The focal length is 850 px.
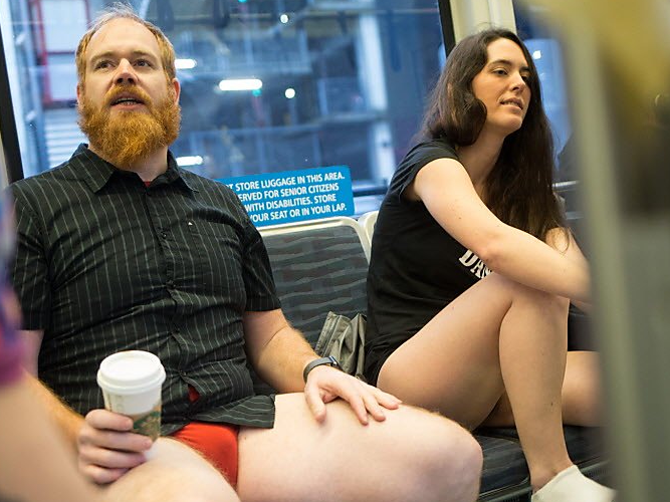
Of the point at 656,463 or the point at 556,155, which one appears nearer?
the point at 656,463

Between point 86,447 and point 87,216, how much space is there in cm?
60

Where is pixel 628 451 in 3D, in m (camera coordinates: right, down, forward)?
(0.15, 0.10, 0.42)

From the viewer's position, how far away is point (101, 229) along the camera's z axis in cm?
183

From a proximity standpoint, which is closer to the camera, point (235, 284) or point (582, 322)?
point (235, 284)

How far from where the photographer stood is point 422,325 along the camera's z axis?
88.7 inches

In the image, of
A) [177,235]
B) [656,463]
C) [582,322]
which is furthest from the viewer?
[582,322]

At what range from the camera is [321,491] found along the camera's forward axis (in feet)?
5.34

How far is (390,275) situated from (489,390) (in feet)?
1.43

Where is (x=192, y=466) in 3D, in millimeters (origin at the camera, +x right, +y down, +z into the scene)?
(-245, 370, 1449)

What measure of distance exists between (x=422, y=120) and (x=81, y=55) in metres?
0.99

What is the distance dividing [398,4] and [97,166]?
108 inches

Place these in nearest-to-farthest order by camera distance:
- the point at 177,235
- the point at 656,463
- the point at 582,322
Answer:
the point at 656,463
the point at 177,235
the point at 582,322

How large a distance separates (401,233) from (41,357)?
1.03 metres

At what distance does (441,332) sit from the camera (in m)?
2.08

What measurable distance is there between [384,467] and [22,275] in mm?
823

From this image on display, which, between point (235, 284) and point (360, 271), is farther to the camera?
point (360, 271)

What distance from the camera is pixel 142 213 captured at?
190cm

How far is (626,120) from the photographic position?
42cm

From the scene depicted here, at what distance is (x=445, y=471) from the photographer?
5.46 feet

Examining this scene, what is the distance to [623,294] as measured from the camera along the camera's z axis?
1.37ft

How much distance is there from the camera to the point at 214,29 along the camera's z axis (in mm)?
3818

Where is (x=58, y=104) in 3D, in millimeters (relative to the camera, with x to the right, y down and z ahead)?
(-1065, -563, 3290)
